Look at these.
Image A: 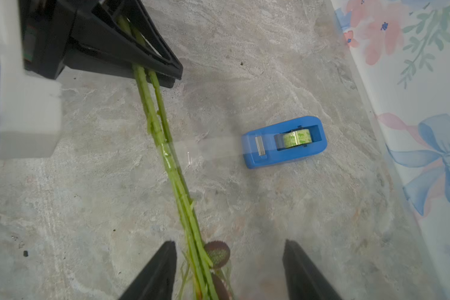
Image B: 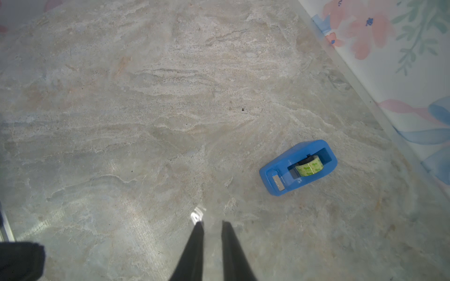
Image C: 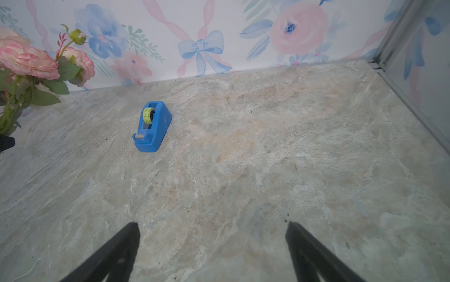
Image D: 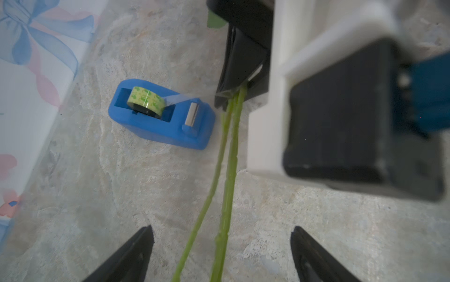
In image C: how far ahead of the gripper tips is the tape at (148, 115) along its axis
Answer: About 289 mm.
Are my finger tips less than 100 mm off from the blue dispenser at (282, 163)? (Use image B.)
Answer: No.
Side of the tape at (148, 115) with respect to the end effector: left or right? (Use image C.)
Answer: Left.
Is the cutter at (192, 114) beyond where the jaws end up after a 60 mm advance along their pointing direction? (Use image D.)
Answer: Yes.
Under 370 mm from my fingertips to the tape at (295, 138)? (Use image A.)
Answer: Yes.
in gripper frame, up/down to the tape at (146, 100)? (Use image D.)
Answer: Up by 50 mm.
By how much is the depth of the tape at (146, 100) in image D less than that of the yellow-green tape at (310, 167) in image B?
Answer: 84 mm.
